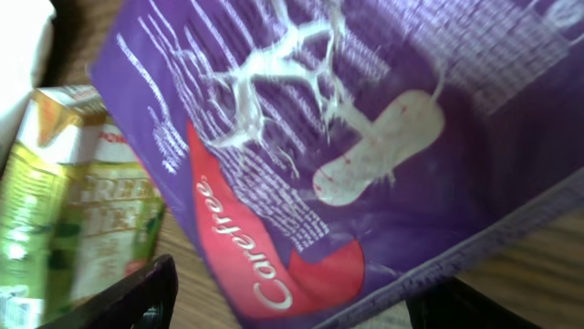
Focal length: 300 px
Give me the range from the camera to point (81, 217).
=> approximately 13.7 cm
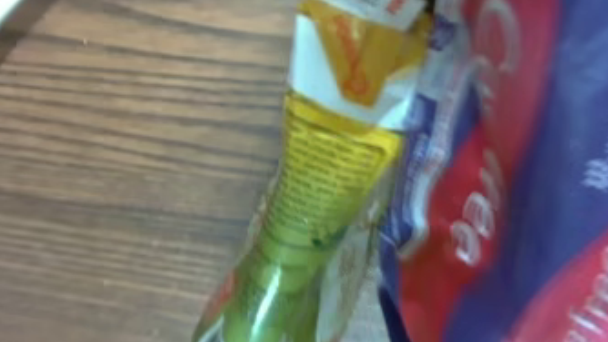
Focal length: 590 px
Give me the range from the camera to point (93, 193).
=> approximately 22.2 cm
